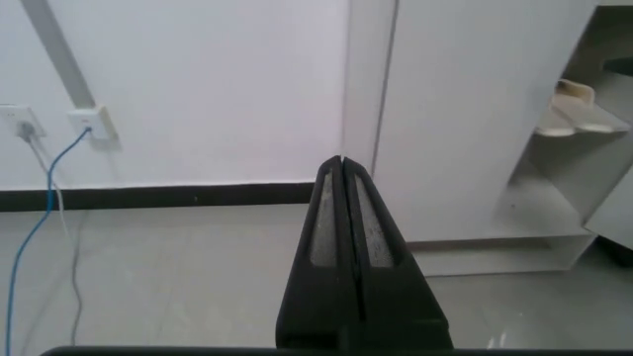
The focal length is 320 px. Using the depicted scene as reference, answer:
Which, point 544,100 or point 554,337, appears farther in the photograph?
point 554,337

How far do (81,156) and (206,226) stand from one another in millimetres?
314

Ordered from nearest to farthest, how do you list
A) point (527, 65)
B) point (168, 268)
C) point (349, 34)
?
point (527, 65), point (349, 34), point (168, 268)

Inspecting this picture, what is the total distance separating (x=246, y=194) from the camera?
799 mm

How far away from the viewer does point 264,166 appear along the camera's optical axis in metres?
0.771

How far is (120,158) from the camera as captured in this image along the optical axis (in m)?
0.730

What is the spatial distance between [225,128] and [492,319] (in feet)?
2.242

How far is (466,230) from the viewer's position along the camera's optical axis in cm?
60.6

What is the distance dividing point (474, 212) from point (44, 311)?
0.845 metres

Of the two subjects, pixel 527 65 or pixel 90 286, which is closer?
pixel 527 65

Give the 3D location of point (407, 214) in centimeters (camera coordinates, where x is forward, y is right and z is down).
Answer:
(56.4, 16.4, 5.6)

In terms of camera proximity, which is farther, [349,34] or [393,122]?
[349,34]

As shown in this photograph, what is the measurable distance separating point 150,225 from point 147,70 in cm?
36.4

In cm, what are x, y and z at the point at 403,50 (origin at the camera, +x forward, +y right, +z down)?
(38.3, 10.6, -15.6)

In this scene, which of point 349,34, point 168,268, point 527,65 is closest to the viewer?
point 527,65

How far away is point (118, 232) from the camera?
0.764 meters

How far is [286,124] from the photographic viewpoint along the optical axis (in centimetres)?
71.1

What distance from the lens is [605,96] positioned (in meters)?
0.576

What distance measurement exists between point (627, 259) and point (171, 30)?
1.104 meters

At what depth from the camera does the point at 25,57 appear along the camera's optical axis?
598mm

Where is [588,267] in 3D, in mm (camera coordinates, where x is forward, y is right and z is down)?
(742, 641, 199)

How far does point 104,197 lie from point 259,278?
0.433m

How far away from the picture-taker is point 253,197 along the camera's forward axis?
806 millimetres
